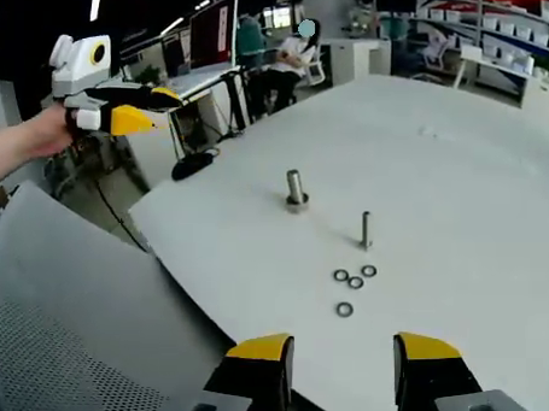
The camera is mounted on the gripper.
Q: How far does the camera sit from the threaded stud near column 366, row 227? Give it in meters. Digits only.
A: 0.287
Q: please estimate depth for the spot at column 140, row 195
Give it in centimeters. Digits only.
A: 231.8
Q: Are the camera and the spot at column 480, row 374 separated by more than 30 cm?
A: no
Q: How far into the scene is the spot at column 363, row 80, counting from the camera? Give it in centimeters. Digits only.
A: 98.6
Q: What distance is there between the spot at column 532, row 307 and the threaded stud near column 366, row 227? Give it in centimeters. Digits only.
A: 24.4
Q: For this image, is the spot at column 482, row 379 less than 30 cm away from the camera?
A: yes
